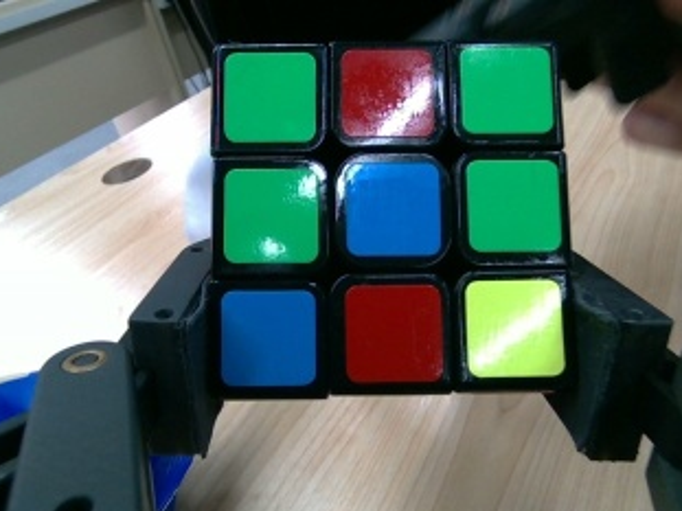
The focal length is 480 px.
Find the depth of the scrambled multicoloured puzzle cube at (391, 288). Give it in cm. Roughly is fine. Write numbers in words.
eight centimetres
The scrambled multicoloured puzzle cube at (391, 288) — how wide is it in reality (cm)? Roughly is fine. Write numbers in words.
six centimetres
